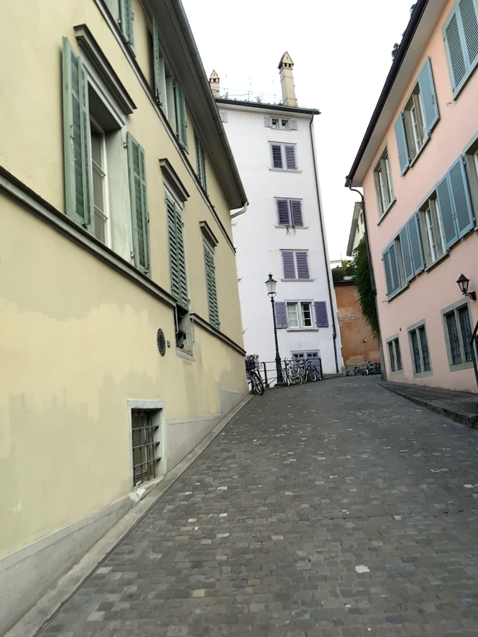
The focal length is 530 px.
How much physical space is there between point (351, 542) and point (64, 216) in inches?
130

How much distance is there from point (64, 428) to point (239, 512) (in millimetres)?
1749

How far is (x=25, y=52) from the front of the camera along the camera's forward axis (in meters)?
3.96

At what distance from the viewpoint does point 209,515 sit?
15.1ft

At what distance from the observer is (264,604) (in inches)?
120

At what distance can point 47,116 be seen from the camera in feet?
13.7

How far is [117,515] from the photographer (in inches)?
178

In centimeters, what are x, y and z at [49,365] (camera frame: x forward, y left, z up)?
(367, 131, -34)

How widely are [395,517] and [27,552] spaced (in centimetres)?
275

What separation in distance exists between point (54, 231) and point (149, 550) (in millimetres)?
2469

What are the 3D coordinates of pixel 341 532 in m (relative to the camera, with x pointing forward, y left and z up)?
(4.02, -0.76, -1.63)

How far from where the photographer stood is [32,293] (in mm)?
3564

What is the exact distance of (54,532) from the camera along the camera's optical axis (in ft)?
11.4

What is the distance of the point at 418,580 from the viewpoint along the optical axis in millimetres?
3238

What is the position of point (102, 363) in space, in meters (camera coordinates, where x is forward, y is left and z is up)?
(4.66, 1.21, -0.41)

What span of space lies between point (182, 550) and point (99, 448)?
3.66 ft

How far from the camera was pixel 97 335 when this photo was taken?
4.59 metres
